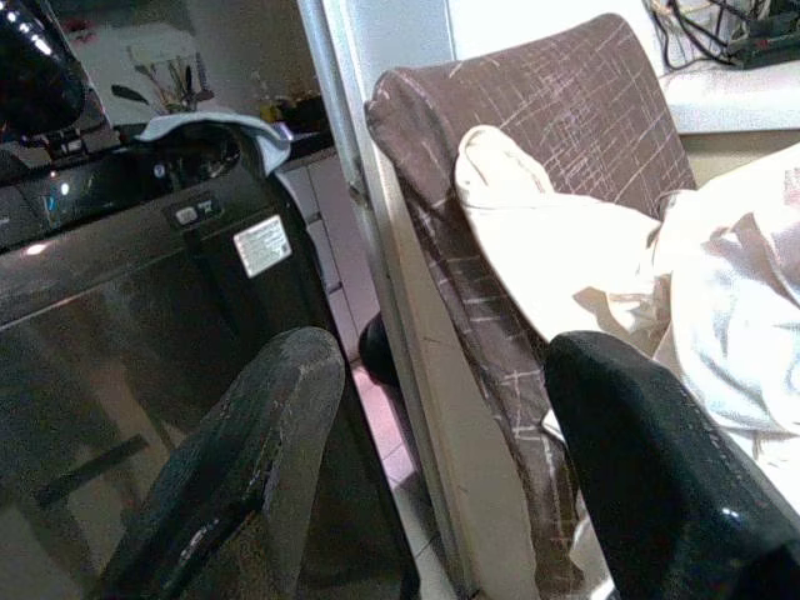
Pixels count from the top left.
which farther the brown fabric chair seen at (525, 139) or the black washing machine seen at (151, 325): the black washing machine
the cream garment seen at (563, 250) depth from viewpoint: 334 mm
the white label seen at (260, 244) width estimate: 56 mm
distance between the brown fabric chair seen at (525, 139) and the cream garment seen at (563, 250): 103 mm
